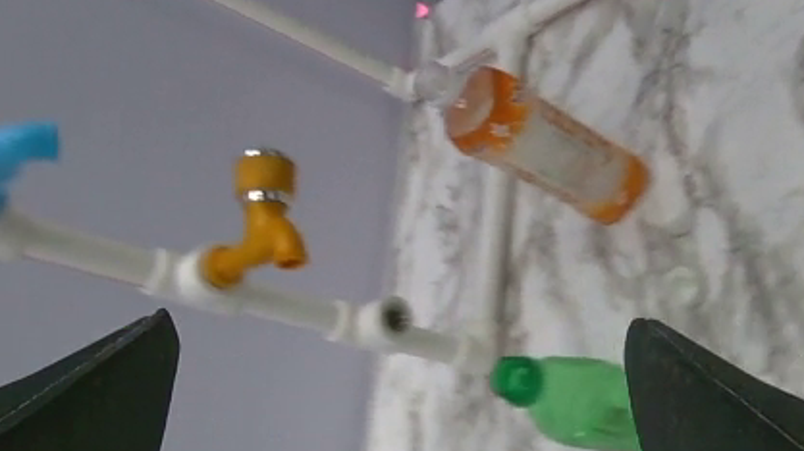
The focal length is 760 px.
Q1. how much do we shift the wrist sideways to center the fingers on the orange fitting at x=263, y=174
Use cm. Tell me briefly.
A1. 9.8 cm left, roughly.

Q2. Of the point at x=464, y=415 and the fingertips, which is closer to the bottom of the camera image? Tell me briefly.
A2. The point at x=464, y=415 is closer to the bottom edge than the fingertips.

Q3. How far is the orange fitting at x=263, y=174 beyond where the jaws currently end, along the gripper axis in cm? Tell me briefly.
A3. 25.0 cm.

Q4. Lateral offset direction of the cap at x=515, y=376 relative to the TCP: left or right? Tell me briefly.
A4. Looks like right.

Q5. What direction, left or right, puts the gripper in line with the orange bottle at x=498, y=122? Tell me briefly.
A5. My answer: right.

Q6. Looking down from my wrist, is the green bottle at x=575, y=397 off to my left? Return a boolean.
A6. false

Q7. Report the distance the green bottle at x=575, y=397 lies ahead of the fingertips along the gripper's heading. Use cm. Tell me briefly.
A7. About 14.7 cm.

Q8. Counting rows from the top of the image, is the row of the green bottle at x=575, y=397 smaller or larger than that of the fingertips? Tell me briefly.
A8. The row number is larger for the green bottle at x=575, y=397.

